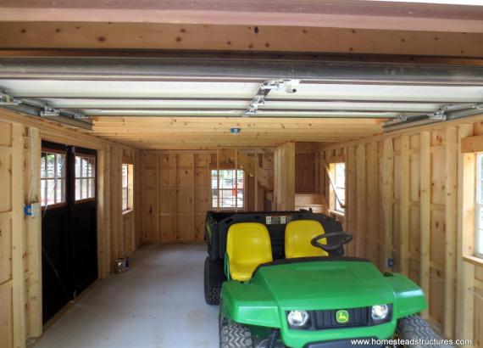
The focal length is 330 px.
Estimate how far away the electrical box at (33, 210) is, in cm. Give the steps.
Opposite edges: (23, 209), (40, 209)
True size ≈ 16.7 cm
Size in pixels = 40 - 23 = 17 px
Distance = focal length · true size / size in pixels = 330 · 16.7 / 17 = 324.2 cm
